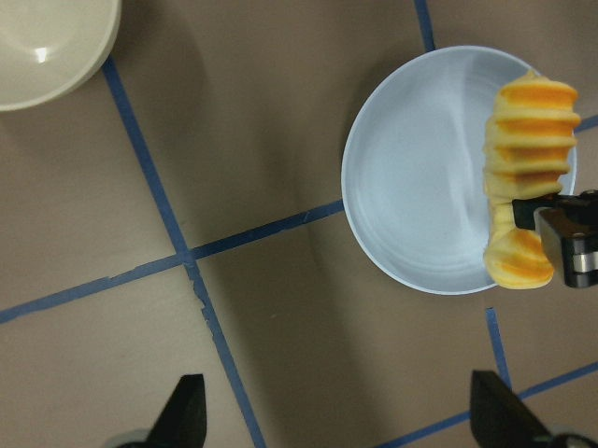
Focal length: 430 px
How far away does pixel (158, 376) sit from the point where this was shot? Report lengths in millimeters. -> 371 millimeters
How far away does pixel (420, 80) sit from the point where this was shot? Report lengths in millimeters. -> 343 millimeters
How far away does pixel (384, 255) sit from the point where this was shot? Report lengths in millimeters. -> 363 millimeters
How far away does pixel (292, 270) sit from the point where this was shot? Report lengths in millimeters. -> 370 millimeters
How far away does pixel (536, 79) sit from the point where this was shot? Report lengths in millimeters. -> 276 millimeters
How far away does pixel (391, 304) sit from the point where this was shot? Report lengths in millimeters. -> 390 millimeters
